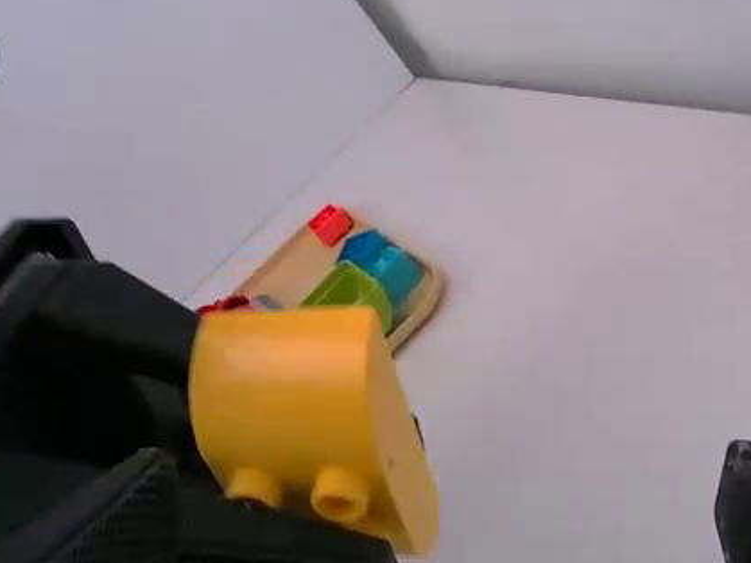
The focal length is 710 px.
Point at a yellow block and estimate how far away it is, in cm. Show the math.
Pixel: (298, 406)
Edge pixels: (309, 308), (315, 512)
Apparent size = sqrt((315 - 309)^2 + (512 - 308)^2) = 204 px
Real size ≈ 3.4 cm
Depth = focal length * real size / apparent size = 710 * 3.4 / 204 = 11.8 cm
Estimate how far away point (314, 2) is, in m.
0.796
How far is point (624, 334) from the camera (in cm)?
36.8
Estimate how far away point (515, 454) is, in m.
0.353
